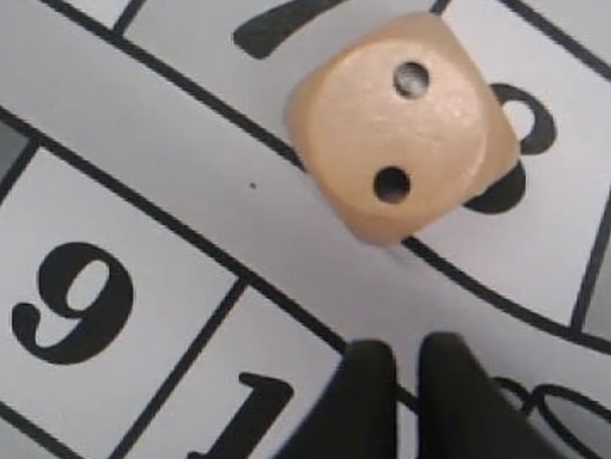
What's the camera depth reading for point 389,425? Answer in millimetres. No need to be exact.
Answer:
about 95 millimeters
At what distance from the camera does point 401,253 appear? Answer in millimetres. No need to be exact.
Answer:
about 153 millimeters
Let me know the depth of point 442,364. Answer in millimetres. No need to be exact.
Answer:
about 104 millimeters
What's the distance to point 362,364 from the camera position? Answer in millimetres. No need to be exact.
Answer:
about 105 millimeters
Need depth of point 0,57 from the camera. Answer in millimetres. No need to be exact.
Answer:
about 162 millimeters
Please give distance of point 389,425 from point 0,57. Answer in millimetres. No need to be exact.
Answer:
about 109 millimeters
